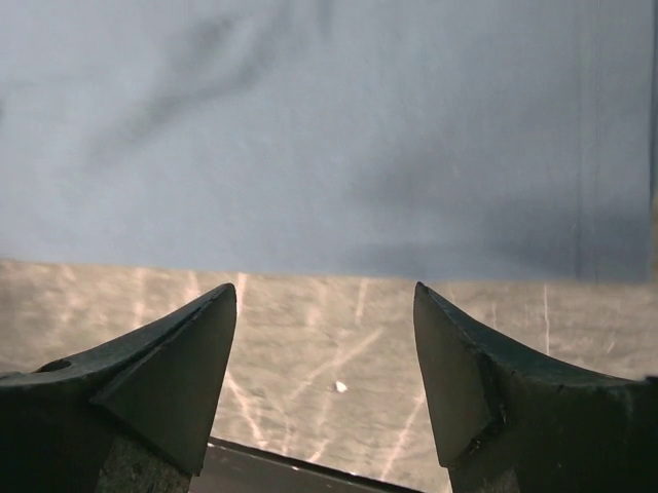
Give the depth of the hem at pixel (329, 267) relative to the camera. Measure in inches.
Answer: about 8.7 inches
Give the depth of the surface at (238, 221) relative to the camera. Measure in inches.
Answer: about 9.3 inches
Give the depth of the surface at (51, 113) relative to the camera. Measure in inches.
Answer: about 10.4 inches
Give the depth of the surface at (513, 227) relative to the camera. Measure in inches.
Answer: about 7.0 inches
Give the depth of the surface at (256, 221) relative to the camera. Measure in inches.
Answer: about 9.1 inches
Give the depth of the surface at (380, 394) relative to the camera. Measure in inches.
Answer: about 9.4 inches
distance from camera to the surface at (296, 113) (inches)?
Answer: about 7.8 inches
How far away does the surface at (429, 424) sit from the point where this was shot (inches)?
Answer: about 9.2 inches
